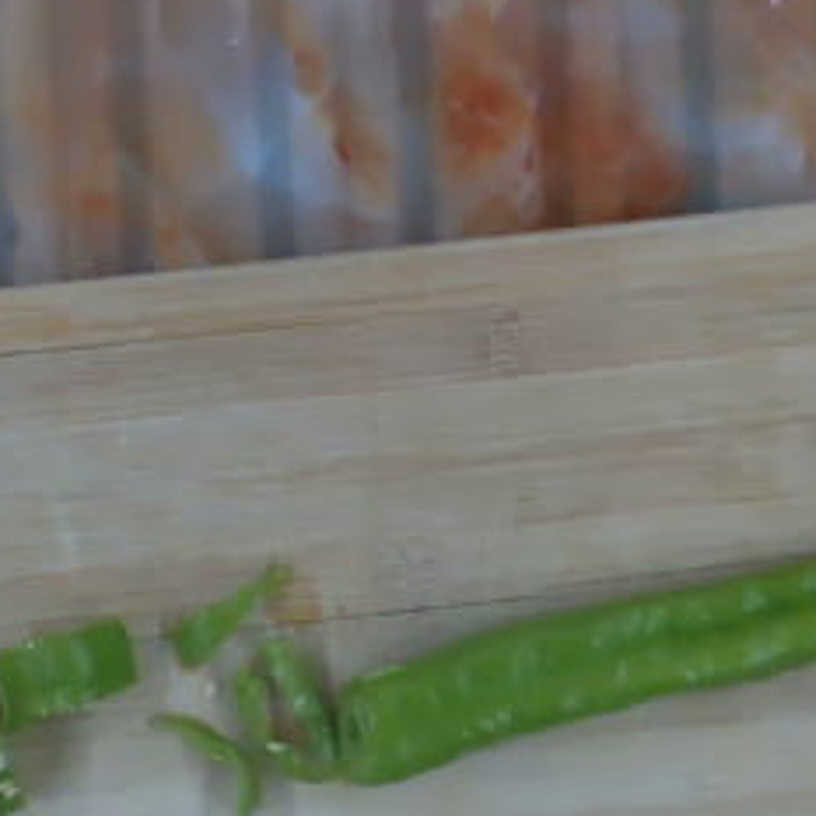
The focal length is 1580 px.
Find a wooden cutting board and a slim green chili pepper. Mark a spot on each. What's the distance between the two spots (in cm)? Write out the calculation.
Wooden cutting board: pixel (516, 429), depth ~ 43.2 cm
Slim green chili pepper: pixel (523, 677), depth ~ 40.8 cm
Gap across the image ~ 6.5 cm
Depth gap = 43.2 - 40.8 = 2.4 cm
Total distance = sqrt(gap across the image**2 + depth gap**2) = sqrt(6.5**2 + 2.4**2) = 6.9 cm
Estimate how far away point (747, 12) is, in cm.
44.9
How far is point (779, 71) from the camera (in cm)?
44.9
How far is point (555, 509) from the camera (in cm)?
43.2
